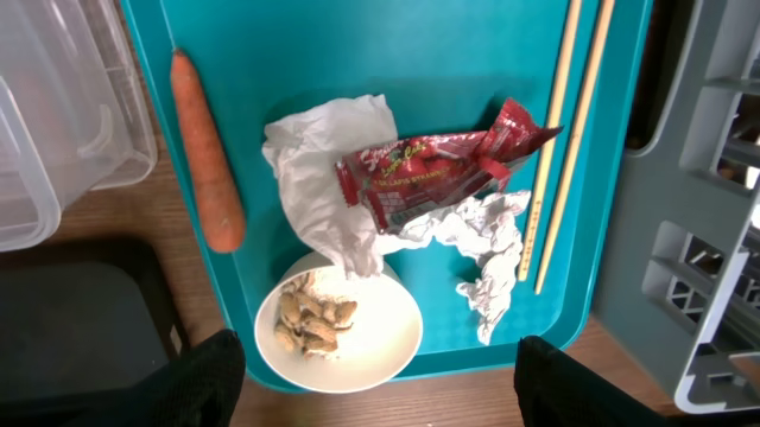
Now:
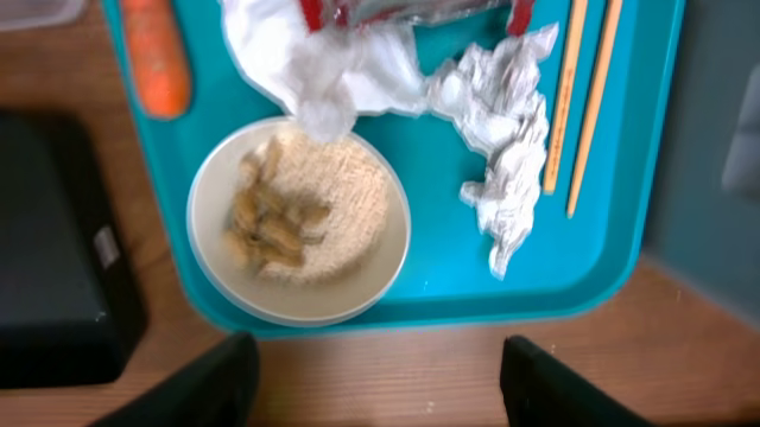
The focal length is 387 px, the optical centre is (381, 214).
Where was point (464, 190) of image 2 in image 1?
[459, 289]
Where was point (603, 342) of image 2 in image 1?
hidden
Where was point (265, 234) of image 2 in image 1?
[307, 330]
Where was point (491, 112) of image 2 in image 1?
[479, 235]
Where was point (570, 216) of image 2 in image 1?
[537, 293]
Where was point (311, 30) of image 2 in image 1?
[349, 205]
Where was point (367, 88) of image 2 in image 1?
[391, 241]
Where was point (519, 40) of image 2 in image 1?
[502, 195]
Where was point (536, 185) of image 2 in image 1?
[512, 278]
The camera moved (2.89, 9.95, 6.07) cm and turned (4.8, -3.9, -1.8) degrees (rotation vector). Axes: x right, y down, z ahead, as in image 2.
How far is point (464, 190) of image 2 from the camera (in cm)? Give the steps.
Match in image 1: (459, 289)
Lens distortion: small
Corrected for the turn = (459, 289) rotated by (-4.8, 3.9, 1.8) degrees = (486, 328)
Parallax in y = 328 - 190 = 138 px
Pixels from centre = 328 - 214 = 114 px
Depth = (focal length × move down - pixels from centre × move ahead) / parallax = (387 × 9.95 - 114 × 6.07) / 138 = (3850.65 - 691.98) / 138 = 3158.67 / 138 = 22.9 cm
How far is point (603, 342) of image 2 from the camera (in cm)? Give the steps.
Match in image 1: hidden, so can't triangulate
Estimated depth ≈ 29.5 cm
